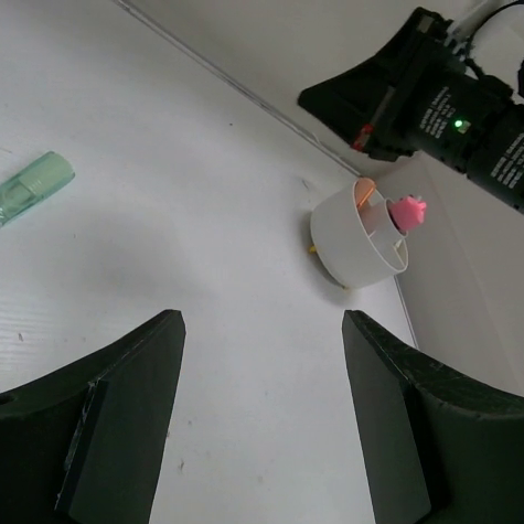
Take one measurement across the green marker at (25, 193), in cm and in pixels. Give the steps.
Real size ≈ 2.5 cm
Edge pixels: (13, 176), (33, 205)
Size in the image = √((33 − 13)² + (205 − 176)²) = 35 px
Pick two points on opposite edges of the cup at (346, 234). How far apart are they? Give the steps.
Real size ≈ 14.1 cm
Edge pixels: (319, 204), (386, 277)
Size in the image = √((386 − 319)² + (277 − 204)²) = 99 px
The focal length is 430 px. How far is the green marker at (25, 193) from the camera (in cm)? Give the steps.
Distance from the camera = focal length × real size / size in the image = 430 × 2.5 / 35 = 30.7 cm
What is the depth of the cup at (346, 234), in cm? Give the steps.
Distance from the camera = focal length × real size / size in the image = 430 × 14.1 / 99 = 61.2 cm
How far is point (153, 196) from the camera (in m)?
0.426
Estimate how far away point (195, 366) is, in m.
0.382
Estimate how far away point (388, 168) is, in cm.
99.5
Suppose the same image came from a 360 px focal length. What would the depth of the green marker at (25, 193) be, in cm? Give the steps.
Distance from the camera = focal length × real size / size in the image = 360 × 2.5 / 35 = 25.7 cm
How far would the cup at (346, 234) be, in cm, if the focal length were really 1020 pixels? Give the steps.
Distance from the camera = focal length × real size / size in the image = 1020 × 14.1 / 99 = 145.3 cm
